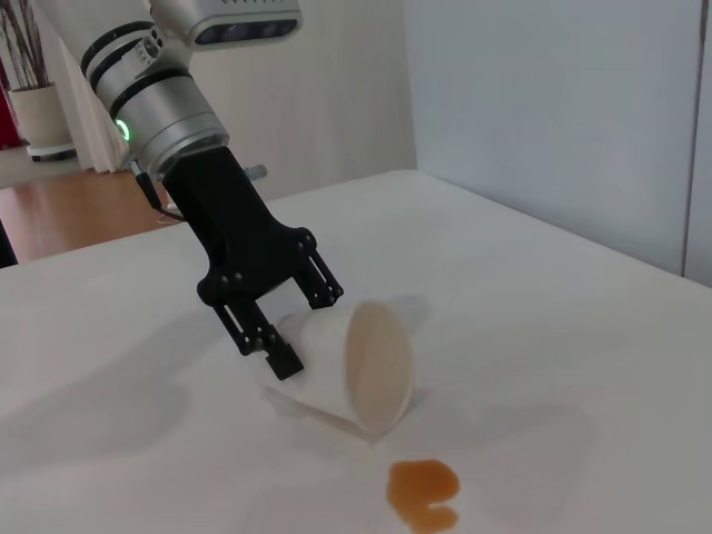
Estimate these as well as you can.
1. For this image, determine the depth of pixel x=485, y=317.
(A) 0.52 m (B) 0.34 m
A
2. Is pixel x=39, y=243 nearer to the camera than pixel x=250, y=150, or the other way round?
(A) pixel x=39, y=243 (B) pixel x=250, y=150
B
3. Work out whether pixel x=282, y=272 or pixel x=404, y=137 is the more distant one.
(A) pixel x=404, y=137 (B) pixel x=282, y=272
A
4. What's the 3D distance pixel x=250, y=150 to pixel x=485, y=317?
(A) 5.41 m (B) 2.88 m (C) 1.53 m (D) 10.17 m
C
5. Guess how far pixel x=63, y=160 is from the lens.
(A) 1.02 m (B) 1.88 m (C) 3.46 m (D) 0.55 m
C
